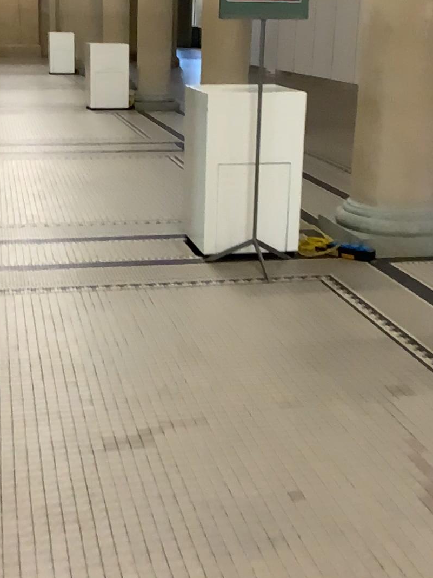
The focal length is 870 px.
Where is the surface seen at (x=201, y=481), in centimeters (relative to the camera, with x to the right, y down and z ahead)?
(-5, 61, 279)

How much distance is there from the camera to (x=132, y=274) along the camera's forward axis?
192 inches

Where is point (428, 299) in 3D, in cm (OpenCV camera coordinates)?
(111, 5, 465)

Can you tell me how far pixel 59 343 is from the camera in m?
3.84

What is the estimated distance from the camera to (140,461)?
2888 mm

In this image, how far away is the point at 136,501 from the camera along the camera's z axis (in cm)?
266

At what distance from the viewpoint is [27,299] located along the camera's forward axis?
4401 mm

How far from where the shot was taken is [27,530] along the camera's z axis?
248 centimetres

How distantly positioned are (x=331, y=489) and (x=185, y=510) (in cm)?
47

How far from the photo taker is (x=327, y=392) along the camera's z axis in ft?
11.4

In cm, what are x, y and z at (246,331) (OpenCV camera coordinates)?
(14, 20, 410)

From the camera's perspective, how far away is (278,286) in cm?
479

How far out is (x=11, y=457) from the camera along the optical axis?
113 inches
